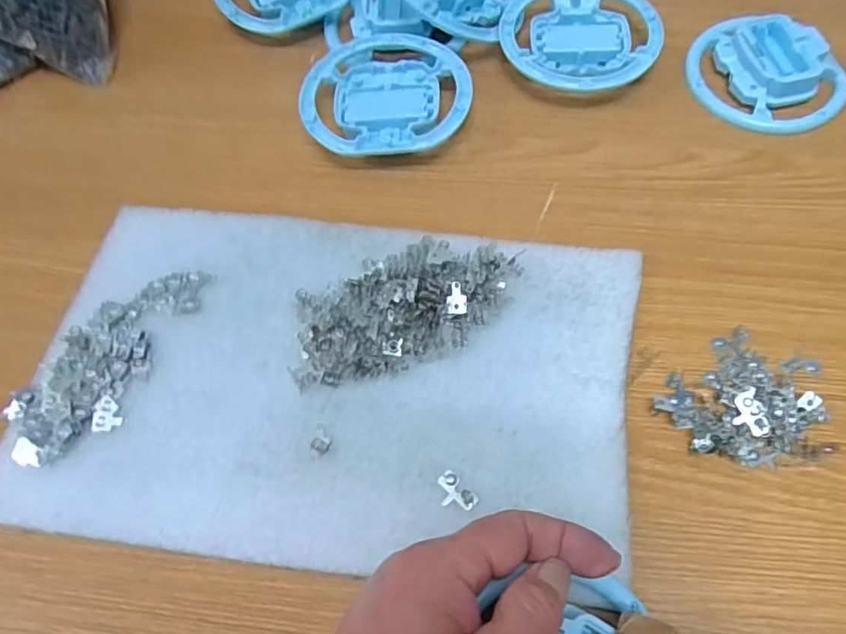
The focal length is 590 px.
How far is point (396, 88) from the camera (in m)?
0.368
